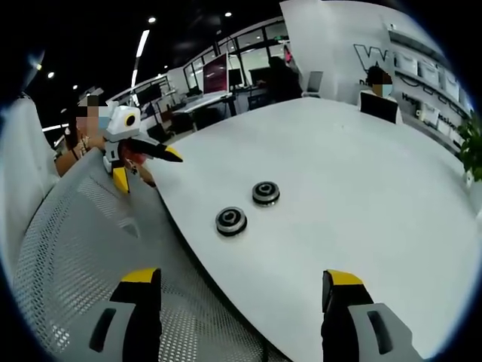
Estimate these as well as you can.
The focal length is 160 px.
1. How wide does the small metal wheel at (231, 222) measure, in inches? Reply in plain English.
Probably around 1.6 inches.
